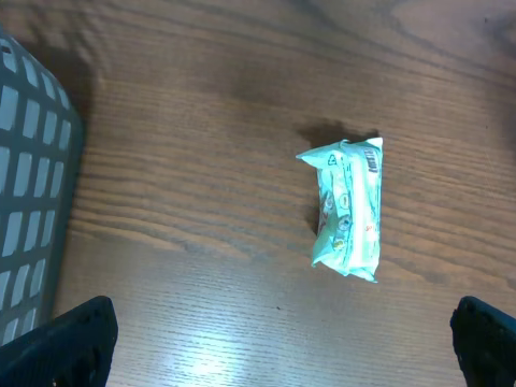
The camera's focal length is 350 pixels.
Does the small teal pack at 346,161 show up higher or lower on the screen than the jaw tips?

higher

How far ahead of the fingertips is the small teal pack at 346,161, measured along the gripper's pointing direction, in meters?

roughly 0.193 m

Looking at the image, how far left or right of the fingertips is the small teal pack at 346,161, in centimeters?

right by 5.3 cm

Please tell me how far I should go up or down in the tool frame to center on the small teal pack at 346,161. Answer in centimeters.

down by 2.8 cm

